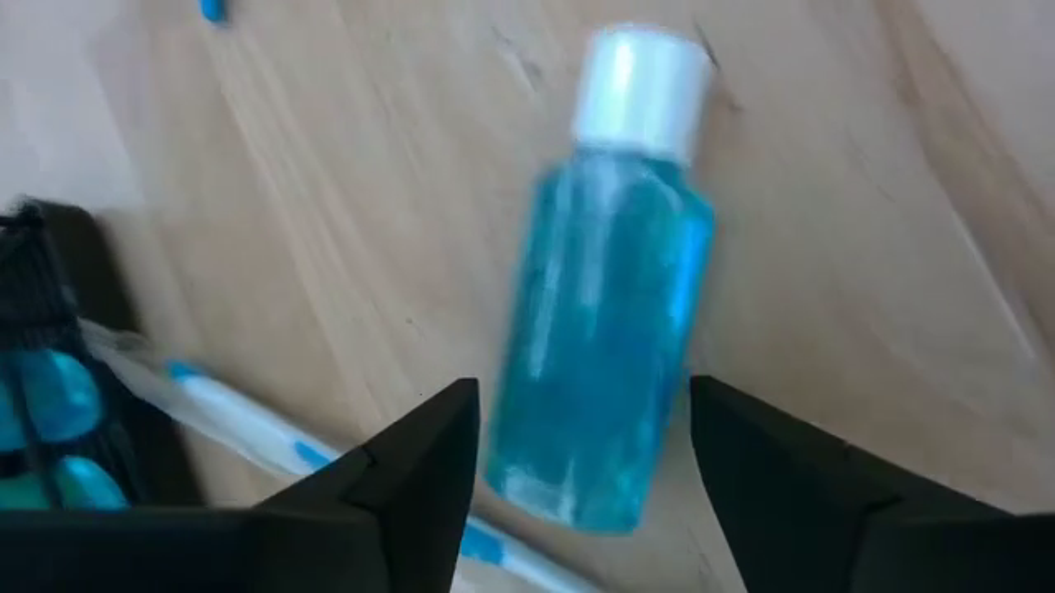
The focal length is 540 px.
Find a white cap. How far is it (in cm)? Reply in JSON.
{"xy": [650, 68], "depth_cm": 9.0}
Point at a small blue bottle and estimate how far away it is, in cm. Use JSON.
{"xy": [620, 233], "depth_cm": 9.2}
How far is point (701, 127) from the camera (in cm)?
10.5
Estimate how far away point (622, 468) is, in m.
0.097
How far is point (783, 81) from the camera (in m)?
0.099
